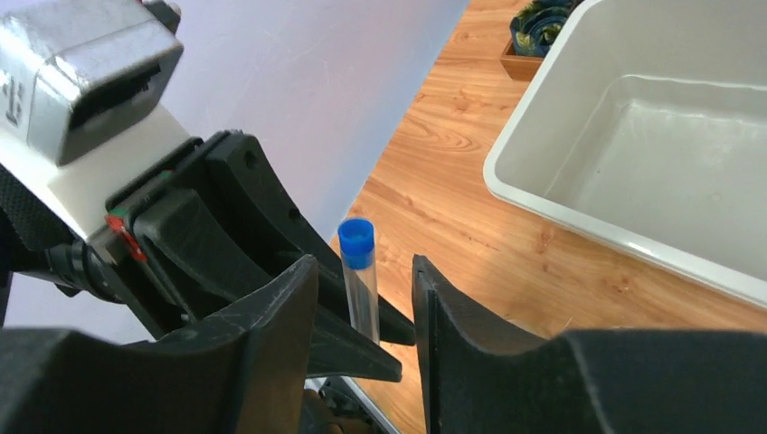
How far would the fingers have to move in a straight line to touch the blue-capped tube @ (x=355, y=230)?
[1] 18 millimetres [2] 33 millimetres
1
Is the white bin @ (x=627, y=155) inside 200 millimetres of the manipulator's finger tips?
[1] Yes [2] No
2
